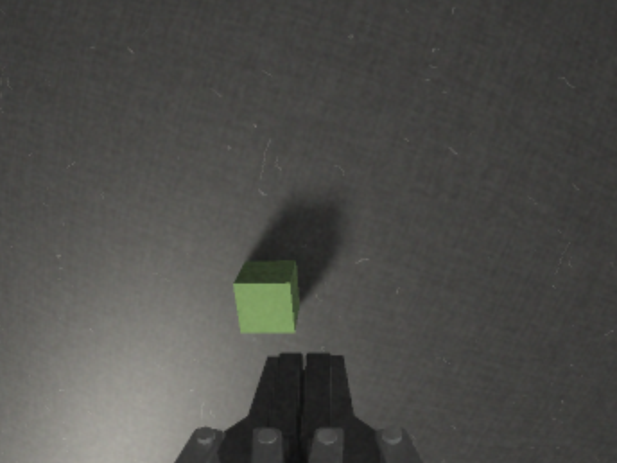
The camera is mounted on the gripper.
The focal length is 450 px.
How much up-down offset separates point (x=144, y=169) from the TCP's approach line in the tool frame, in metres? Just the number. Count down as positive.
-0.045
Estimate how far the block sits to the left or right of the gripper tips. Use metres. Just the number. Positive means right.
-0.026
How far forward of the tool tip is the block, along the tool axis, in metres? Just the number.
0.098
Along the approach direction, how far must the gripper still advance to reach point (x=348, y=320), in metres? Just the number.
0.127
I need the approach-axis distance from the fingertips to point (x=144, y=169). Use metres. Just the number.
0.131
